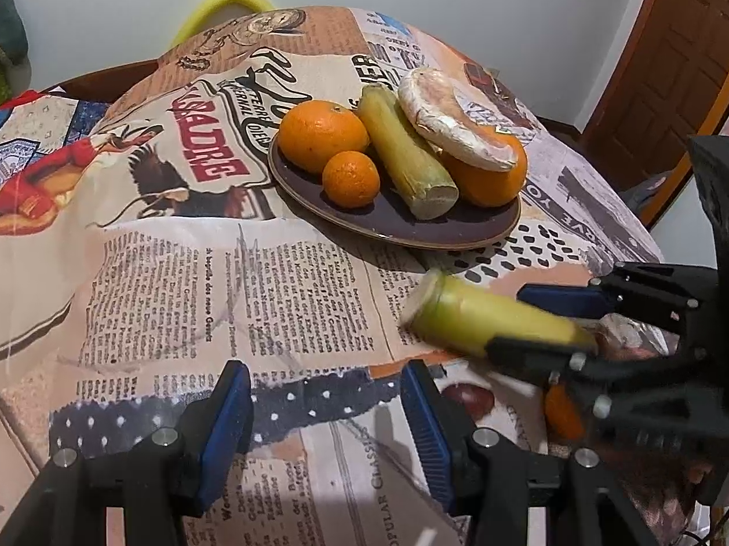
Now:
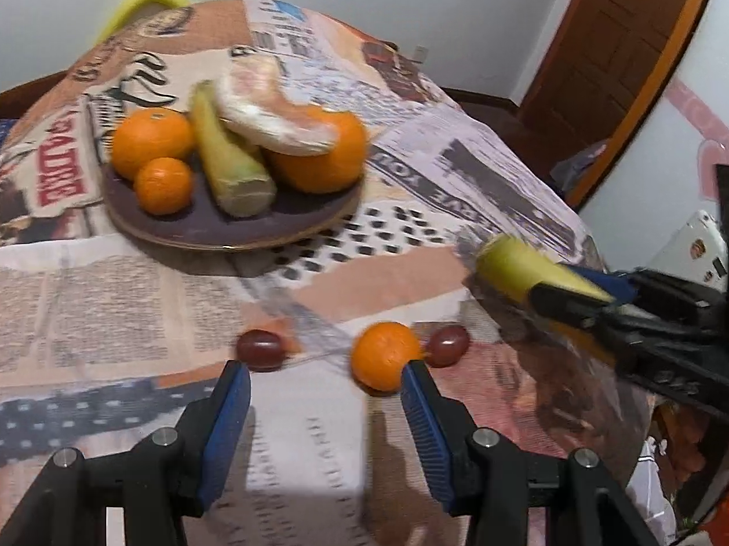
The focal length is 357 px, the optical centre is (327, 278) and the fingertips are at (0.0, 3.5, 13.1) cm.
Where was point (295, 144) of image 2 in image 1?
[489, 159]
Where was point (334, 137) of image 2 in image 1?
[515, 157]
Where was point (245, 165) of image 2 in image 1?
[438, 171]
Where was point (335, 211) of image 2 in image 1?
[508, 223]
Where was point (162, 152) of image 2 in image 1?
[347, 145]
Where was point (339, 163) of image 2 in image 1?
[512, 181]
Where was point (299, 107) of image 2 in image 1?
[477, 124]
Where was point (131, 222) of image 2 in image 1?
[323, 210]
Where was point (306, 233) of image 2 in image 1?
[488, 241]
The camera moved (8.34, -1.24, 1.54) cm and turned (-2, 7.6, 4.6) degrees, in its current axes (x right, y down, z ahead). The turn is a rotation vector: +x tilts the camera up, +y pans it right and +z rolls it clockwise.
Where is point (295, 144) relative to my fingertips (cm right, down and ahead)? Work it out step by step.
Same point in image 1: (489, 159)
Lens distortion: too large to triangulate
Estimated depth ≈ 18.4 cm
Right of the camera ≈ -1.7 cm
Down from the camera ≈ -7.3 cm
From the fingertips = (right, down, depth) − fingertips = (-1.7, -7.3, 18.4) − (0.0, 3.5, 13.1) = (-1.7, -10.8, 5.3) cm
Between the fingers? no
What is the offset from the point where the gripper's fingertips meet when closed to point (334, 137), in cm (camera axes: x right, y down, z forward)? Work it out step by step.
Same point in image 1: (515, 157)
Lens distortion: too large to triangulate
Estimated depth ≈ 19.2 cm
Right of the camera ≈ 0.4 cm
Down from the camera ≈ -8.0 cm
From the fingertips = (right, down, depth) − fingertips = (0.4, -8.0, 19.2) − (0.0, 3.5, 13.1) = (0.4, -11.5, 6.1) cm
Between the fingers? no
